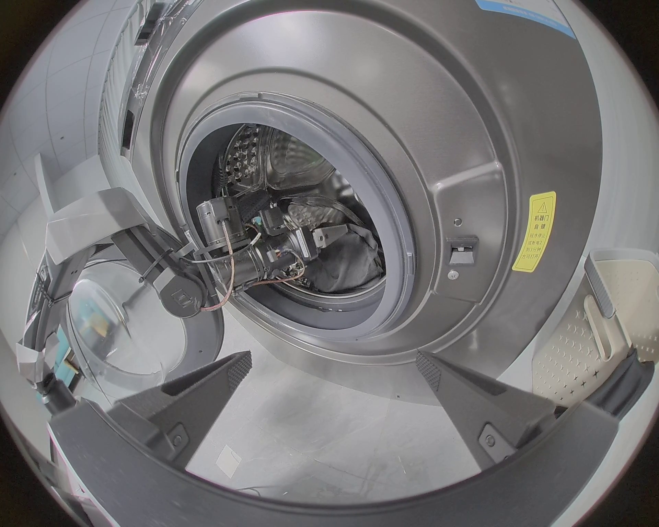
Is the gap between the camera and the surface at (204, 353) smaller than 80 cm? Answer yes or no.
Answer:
yes
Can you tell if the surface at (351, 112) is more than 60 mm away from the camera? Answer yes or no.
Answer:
yes
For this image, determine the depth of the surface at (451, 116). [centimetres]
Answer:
6.2 cm
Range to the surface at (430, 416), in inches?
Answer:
12.3 in
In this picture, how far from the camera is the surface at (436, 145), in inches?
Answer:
3.0 in
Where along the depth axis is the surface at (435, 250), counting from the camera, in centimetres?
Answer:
11.5 cm
